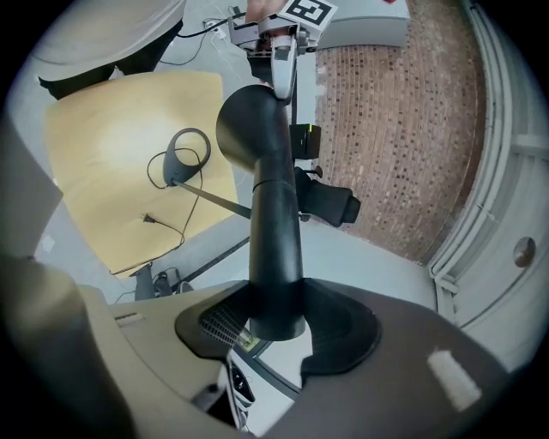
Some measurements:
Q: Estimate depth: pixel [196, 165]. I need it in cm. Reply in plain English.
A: In this image, the depth of pixel [196, 165] is roughly 40 centimeters.
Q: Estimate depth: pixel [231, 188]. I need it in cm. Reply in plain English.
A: In this image, the depth of pixel [231, 188] is roughly 56 centimeters.
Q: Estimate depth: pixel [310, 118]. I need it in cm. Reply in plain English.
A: In this image, the depth of pixel [310, 118] is roughly 155 centimeters.
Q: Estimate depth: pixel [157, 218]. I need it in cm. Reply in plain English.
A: In this image, the depth of pixel [157, 218] is roughly 35 centimeters.
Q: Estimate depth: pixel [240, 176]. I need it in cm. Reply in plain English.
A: In this image, the depth of pixel [240, 176] is roughly 143 centimeters.
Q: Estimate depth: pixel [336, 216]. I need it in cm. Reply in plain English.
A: In this image, the depth of pixel [336, 216] is roughly 153 centimeters.
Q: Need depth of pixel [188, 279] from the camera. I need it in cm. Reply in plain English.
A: Pixel [188, 279] is at a depth of 126 centimeters.
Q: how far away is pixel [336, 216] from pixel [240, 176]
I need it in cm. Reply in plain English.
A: The actual distance between pixel [240, 176] and pixel [336, 216] is close to 126 centimeters.
